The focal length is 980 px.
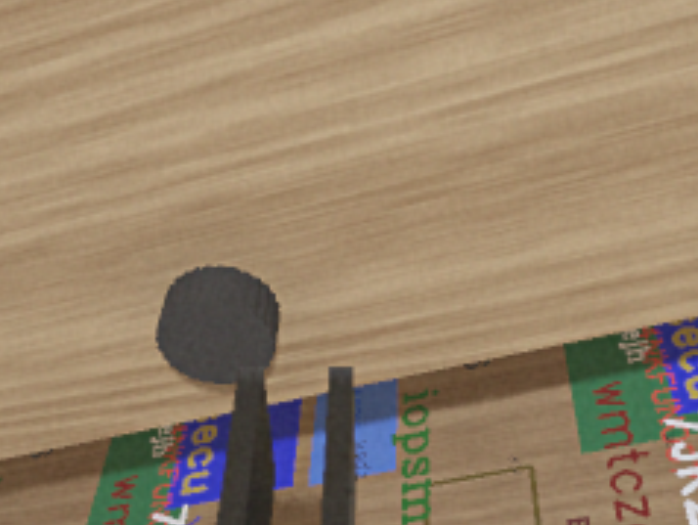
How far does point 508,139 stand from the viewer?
36.8cm

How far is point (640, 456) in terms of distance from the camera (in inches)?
25.45

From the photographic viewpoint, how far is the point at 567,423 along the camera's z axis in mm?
687

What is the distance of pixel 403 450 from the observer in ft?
2.364

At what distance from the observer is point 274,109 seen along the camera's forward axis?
1.196 feet

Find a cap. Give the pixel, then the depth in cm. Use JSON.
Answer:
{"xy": [218, 324], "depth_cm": 40.7}

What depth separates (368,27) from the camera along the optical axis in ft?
1.118

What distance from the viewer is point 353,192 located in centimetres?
38.7

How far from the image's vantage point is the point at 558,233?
0.396 m
